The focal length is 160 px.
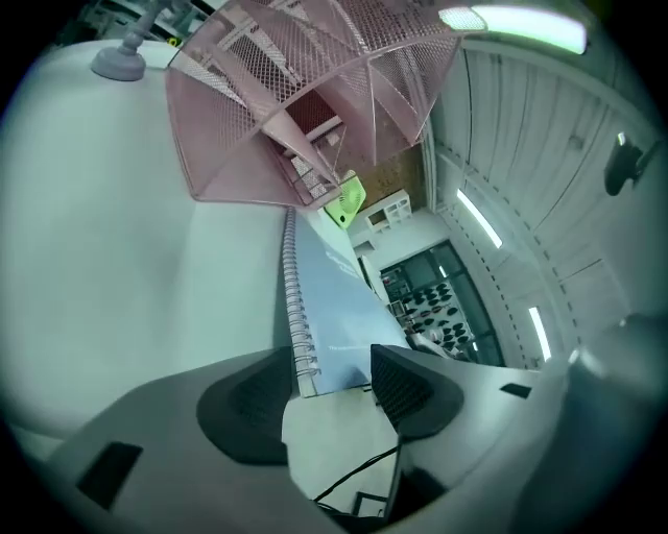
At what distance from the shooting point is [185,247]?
0.085 meters

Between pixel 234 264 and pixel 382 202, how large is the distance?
386.8 cm

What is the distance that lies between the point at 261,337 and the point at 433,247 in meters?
4.591

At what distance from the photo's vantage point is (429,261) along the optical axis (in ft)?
12.209

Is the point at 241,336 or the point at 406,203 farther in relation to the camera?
the point at 406,203

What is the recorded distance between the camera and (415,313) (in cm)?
358.6

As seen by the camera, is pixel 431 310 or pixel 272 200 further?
pixel 431 310

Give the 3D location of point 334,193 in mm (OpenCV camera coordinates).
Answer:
(7, -179, 346)

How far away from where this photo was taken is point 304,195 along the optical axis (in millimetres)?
312

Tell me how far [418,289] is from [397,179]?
8.769 feet

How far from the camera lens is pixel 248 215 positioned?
15.8 cm

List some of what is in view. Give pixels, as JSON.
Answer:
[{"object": "notebook", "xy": [334, 304]}]

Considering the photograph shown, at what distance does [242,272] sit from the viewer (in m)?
0.123

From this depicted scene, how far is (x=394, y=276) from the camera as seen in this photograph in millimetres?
4042

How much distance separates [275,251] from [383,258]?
416.8 cm

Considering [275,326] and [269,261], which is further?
[269,261]

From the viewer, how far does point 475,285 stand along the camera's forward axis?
9.972 ft

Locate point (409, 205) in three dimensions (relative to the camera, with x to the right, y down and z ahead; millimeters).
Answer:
(1886, -1557, 3444)
